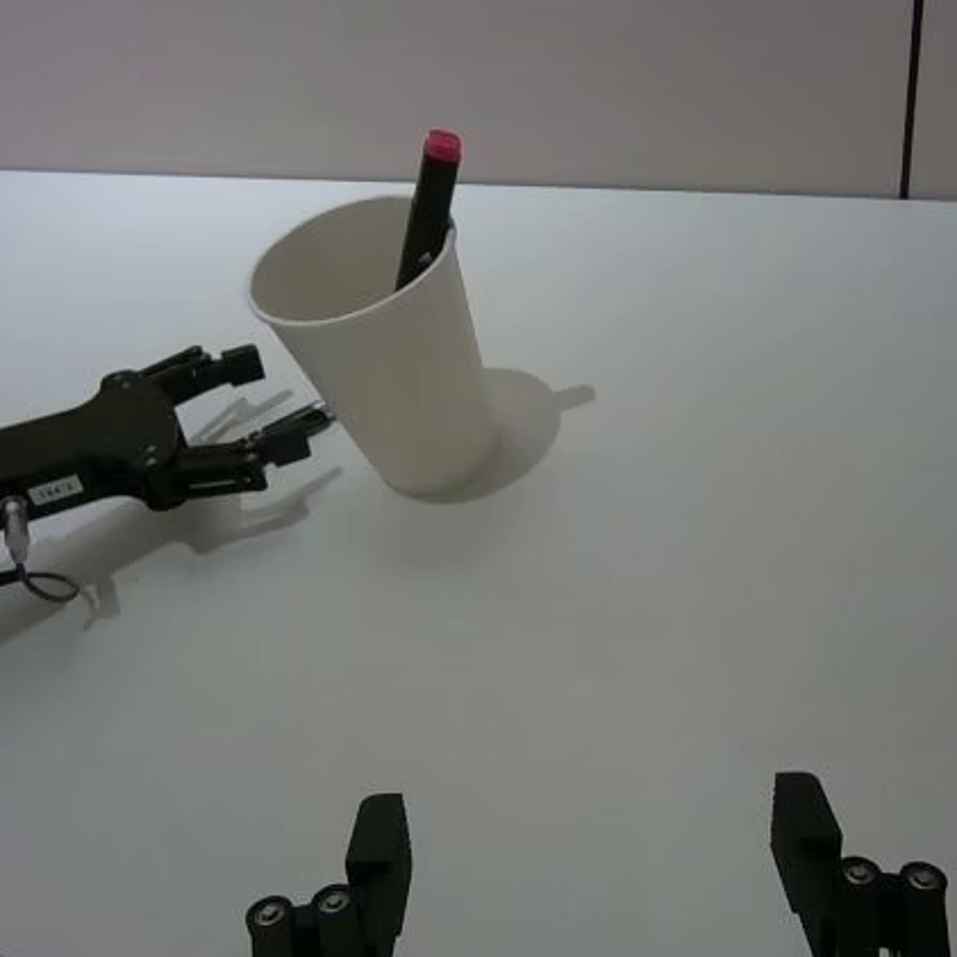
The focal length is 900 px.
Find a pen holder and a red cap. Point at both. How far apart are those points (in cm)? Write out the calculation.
Pen holder: at (389, 358), depth ≈ 35.2 cm
Red cap: at (442, 146), depth ≈ 33.8 cm
Offset in the image plane ≈ 8.1 cm
Depth offset = 35.2 - 33.8 = 1.4 cm
Total distance = √(offset in the image plane² + depth offset²) = √(8.1² + 1.4²) = 8.2 cm
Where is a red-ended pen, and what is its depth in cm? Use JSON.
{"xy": [426, 232], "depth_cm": 35.8}
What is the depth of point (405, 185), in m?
0.629
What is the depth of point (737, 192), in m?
0.537
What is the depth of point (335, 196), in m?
0.638
